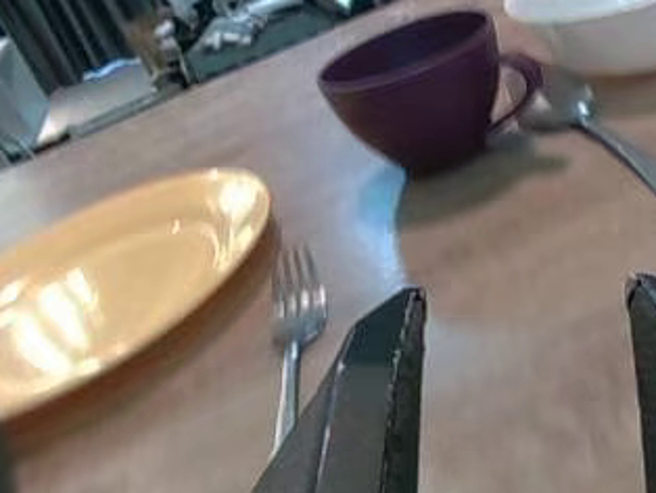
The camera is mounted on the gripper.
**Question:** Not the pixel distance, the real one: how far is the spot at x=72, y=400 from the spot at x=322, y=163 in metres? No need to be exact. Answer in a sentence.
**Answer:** The spot at x=72, y=400 and the spot at x=322, y=163 sit about 0.20 metres from each other.

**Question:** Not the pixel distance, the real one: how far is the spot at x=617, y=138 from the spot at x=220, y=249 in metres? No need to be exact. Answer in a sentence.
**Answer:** The spot at x=617, y=138 and the spot at x=220, y=249 sit about 0.20 metres from each other.

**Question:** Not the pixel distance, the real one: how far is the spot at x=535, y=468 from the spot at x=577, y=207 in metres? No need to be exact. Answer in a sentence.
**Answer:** The spot at x=535, y=468 and the spot at x=577, y=207 sit about 0.15 metres from each other.

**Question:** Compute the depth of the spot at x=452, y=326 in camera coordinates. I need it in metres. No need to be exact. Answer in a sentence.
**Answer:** The spot at x=452, y=326 lies at roughly 0.31 metres from the camera.

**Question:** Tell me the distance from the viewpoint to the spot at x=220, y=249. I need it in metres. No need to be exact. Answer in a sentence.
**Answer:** The distance between the lens and the spot at x=220, y=249 is 0.44 metres.

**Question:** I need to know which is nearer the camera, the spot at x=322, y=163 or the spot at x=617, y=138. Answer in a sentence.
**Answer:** Between the spot at x=322, y=163 and the spot at x=617, y=138, the lens is nearest to the spot at x=617, y=138.

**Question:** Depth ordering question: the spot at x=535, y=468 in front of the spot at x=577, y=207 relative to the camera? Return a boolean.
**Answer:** true

